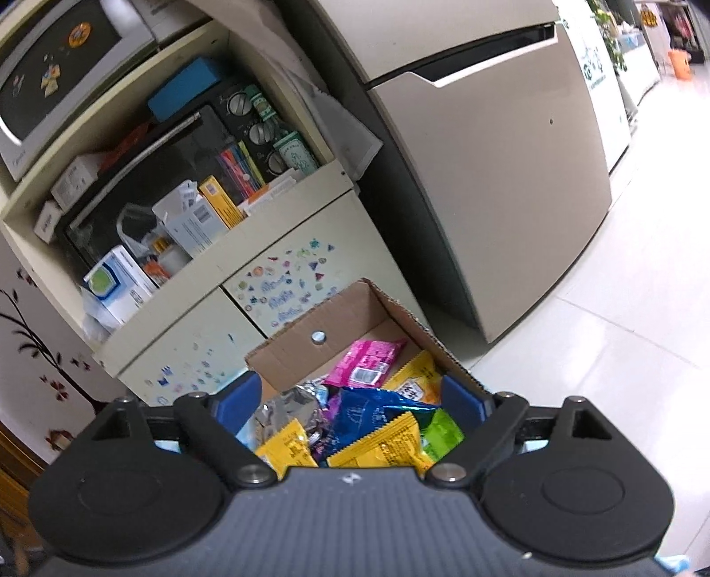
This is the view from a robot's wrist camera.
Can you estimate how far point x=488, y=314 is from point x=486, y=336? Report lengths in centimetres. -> 5.5 cm.
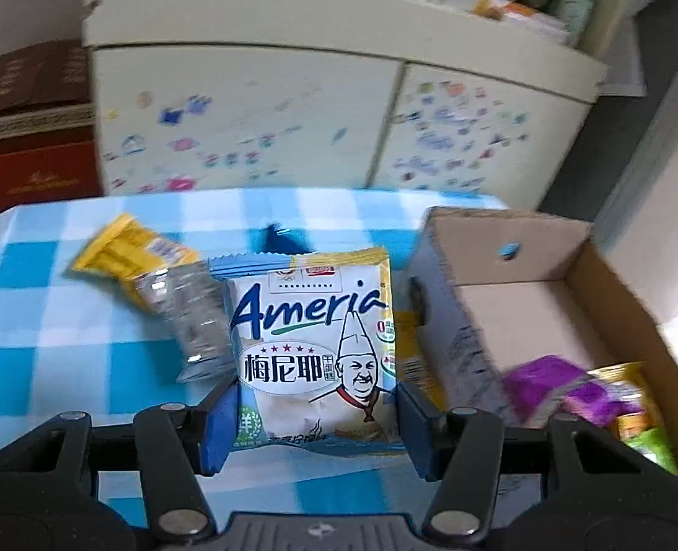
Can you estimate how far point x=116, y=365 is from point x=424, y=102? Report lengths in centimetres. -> 34.7 cm.
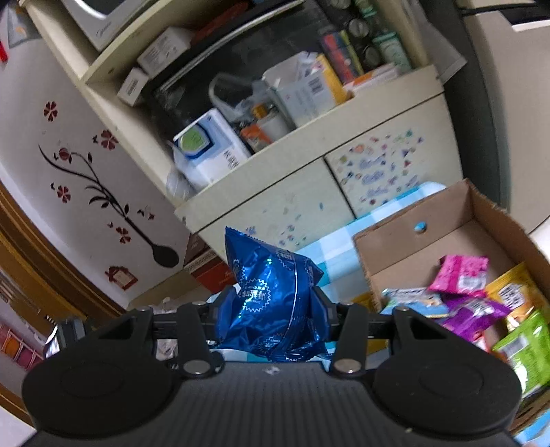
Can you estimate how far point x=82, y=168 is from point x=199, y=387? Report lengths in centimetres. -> 112.4 cm.
